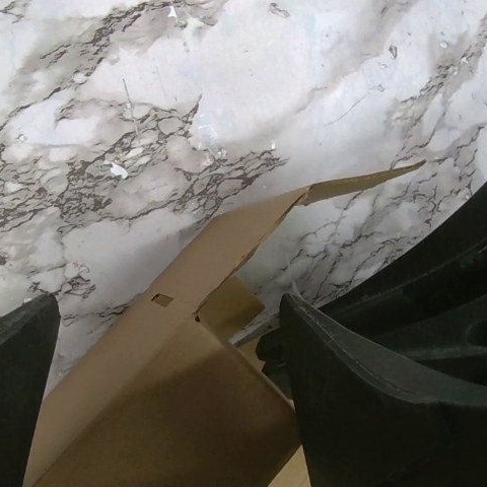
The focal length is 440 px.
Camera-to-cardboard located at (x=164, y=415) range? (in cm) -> 12.2 centimetres
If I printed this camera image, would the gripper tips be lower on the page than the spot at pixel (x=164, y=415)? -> no
